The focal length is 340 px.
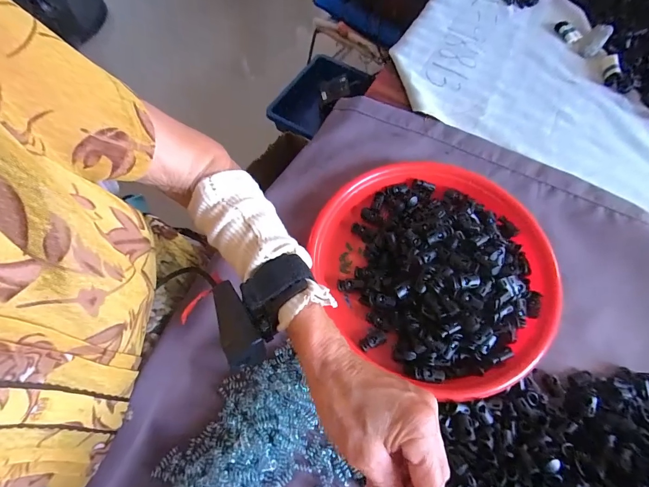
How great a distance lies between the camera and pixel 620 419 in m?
0.304

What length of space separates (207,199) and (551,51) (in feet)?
1.902

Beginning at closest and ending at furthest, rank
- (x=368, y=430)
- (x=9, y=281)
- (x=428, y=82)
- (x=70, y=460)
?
(x=9, y=281)
(x=368, y=430)
(x=70, y=460)
(x=428, y=82)

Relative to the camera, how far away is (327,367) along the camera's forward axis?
0.230 metres

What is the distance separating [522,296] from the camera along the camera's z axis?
1.149 feet

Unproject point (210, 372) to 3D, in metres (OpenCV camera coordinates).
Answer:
(-0.112, 0.127, 0.338)

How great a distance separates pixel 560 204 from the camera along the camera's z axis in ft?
1.392

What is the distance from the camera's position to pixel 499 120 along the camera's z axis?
1.553 feet

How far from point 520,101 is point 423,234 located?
11.49 inches

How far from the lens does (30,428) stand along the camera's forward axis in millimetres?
212

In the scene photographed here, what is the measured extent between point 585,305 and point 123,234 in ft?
1.502

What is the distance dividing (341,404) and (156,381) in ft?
0.661

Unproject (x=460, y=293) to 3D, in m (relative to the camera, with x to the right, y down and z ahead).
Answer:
(0.129, 0.047, 0.326)

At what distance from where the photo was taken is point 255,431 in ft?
1.026

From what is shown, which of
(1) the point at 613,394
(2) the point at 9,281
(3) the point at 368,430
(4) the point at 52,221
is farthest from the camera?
(1) the point at 613,394

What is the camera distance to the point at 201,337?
34.3 centimetres

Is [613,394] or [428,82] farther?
[428,82]

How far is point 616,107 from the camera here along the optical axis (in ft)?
1.605

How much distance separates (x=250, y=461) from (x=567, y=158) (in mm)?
517

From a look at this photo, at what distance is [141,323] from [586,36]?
0.717 m

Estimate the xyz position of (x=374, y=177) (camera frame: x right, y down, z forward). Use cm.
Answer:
(6.0, -7.8, 41.0)

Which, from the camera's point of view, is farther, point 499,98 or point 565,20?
point 565,20
